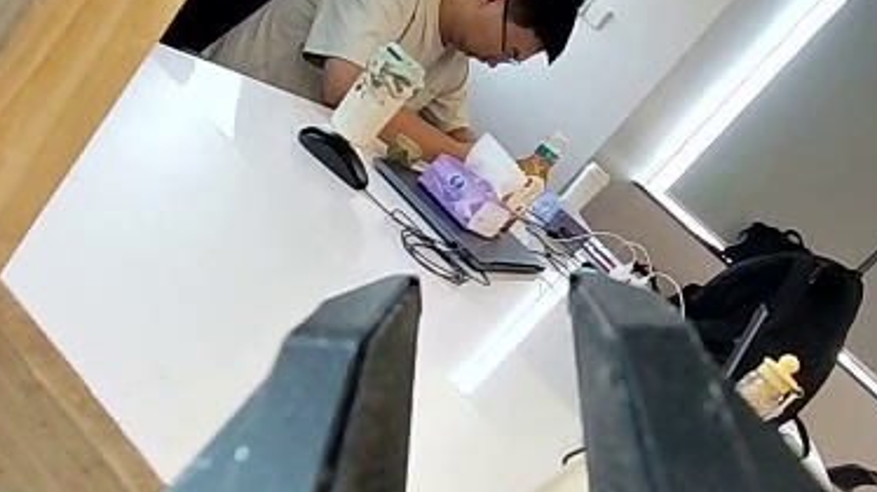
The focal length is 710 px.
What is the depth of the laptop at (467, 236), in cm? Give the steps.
Real size ≈ 24.6 cm
Opposite edges: (389, 184), (522, 273)
Size in the image = sqrt((522 - 389)^2 + (273 - 184)^2) = 160 px
Distance = focal length * real size / size in the image = 710 * 24.6 / 160 = 109.2 cm
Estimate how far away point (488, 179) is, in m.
1.063
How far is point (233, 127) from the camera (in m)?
0.765
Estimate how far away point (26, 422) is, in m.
0.139
